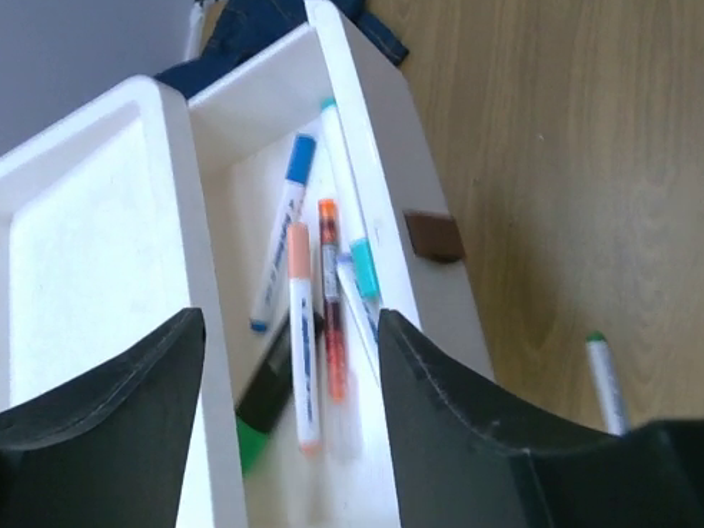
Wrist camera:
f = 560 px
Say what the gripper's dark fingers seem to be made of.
They seem to be made of black plastic or rubber.

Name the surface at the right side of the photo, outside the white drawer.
A brown wood-grain surface.

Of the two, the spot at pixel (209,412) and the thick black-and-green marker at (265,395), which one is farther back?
the thick black-and-green marker at (265,395)

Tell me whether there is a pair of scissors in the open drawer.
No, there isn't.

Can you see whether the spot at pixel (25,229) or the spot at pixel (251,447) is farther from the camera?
the spot at pixel (25,229)

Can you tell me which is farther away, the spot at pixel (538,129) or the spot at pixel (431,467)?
the spot at pixel (538,129)

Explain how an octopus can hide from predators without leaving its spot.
It can change the color and texture of its skin to blend in with its surroundings.

